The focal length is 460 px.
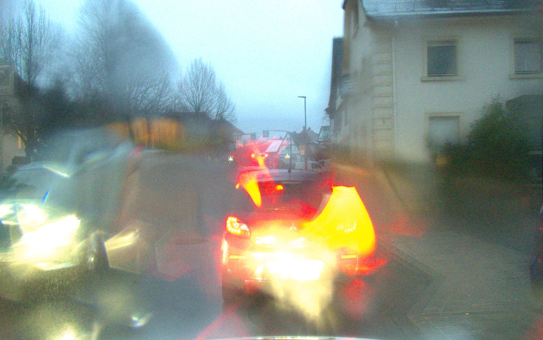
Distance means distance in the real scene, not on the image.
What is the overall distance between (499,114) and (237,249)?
12953mm

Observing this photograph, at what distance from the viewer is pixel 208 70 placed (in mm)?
46790

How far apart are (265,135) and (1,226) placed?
57.7 meters

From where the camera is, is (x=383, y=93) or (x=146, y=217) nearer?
(x=146, y=217)

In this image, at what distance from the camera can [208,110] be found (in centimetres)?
4504

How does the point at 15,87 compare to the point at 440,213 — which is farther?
the point at 440,213

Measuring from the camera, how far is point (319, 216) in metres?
4.90

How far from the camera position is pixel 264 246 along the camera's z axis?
4859mm

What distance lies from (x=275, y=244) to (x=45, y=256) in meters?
3.31

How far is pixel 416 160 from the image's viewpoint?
1658cm

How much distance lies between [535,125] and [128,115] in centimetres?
2184

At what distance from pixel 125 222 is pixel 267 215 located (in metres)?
3.95

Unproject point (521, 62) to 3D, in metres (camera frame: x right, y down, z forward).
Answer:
(8.97, -3.63, 16.68)

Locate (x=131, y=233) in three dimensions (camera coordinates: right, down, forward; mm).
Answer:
(-2648, 1142, 8352)

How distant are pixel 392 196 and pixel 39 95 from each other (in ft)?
35.7

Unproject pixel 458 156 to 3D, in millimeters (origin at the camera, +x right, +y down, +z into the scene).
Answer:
(5867, -336, 14643)

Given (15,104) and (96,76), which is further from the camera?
(96,76)

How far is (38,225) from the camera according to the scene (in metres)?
6.14

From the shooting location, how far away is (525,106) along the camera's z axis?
53.6 feet

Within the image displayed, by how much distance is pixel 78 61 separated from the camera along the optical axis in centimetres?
2451

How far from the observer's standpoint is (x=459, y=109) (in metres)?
16.5

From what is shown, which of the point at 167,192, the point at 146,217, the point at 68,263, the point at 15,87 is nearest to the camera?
the point at 68,263

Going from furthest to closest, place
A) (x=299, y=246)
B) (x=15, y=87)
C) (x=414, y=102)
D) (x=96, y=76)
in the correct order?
1. (x=96, y=76)
2. (x=414, y=102)
3. (x=15, y=87)
4. (x=299, y=246)
